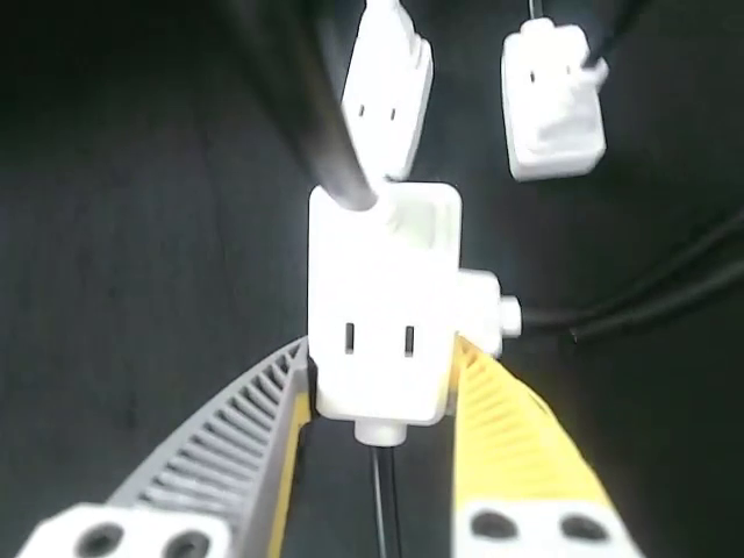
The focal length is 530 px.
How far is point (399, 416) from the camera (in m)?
0.12
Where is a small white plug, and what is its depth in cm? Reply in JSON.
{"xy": [549, 93], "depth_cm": 17.5}
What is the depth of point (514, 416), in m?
0.10
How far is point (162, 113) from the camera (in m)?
0.23
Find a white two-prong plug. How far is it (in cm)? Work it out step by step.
Pixel: (391, 69)
Edge pixels: (347, 82), (426, 99)
Size in pixels = √((426 - 347)² + (99 - 82)²) = 81 px
Real size ≈ 3.1 cm
Depth = focal length × real size / size in pixels = 530 × 3.1 / 81 = 20.3 cm
